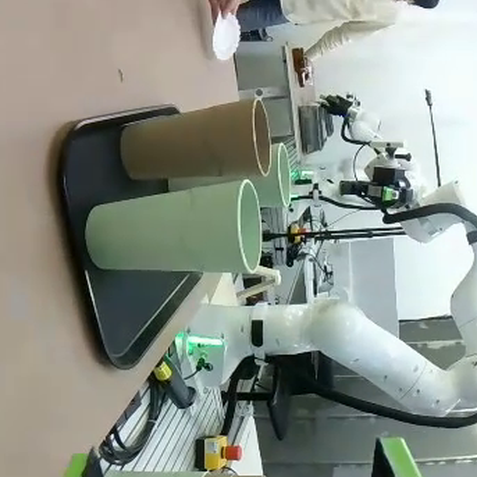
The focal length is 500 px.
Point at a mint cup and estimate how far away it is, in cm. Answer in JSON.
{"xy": [205, 230], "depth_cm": 41.7}
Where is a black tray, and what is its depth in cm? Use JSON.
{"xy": [131, 303], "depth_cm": 56.6}
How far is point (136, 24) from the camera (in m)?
0.60
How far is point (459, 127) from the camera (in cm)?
307.4
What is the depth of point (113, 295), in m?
0.52
